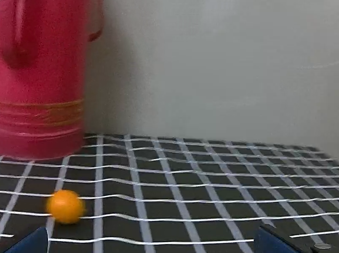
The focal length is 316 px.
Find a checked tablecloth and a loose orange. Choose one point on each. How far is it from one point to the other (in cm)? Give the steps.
Checked tablecloth: pixel (235, 196), depth ~ 37.9 cm
Loose orange: pixel (65, 206), depth ~ 27.7 cm
Offset in the image plane ~ 18.3 cm
Depth offset = 37.9 - 27.7 = 10.2 cm
Total distance = sqrt(offset in the image plane**2 + depth offset**2) = sqrt(18.3**2 + 10.2**2) = 21.0 cm
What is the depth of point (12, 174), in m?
0.358
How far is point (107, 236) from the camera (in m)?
0.276
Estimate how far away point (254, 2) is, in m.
0.518
